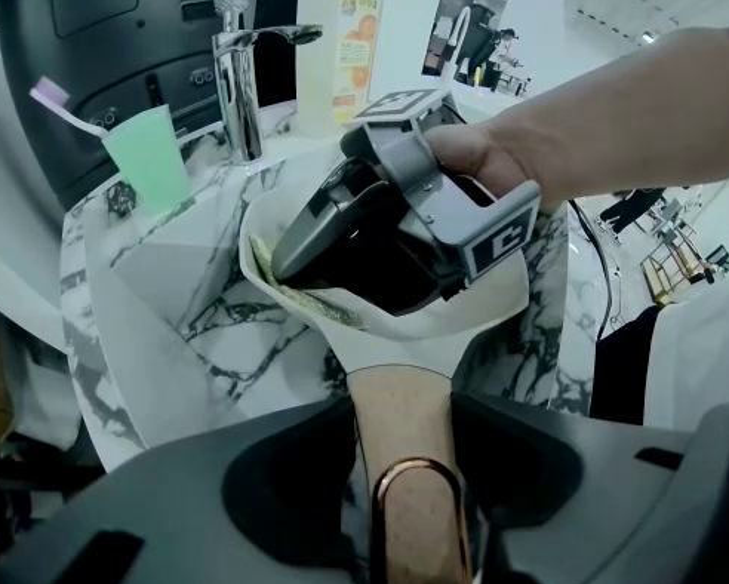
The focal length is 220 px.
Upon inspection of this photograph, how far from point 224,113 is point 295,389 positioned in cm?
31.7

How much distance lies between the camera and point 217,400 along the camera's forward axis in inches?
8.67

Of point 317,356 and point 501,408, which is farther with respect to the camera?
point 317,356

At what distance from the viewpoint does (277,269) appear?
16.9 cm

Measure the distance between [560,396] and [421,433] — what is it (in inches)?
2.86

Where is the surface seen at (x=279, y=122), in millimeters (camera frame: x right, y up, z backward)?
(-135, 253, -286)

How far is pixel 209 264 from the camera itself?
25.6 cm

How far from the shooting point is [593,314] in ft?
0.35

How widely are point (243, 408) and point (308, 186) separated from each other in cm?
29.0

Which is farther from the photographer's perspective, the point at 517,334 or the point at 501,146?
the point at 517,334

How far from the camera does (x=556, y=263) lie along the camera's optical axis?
0.15 metres

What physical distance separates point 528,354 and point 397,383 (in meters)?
0.10

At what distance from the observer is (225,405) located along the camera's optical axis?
219 mm

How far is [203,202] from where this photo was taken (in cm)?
20.8

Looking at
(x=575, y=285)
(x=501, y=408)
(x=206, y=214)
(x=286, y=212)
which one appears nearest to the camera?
(x=501, y=408)

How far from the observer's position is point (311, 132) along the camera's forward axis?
29.3cm

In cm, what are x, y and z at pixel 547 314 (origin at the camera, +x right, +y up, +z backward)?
(12.8, -1.7, -12.8)
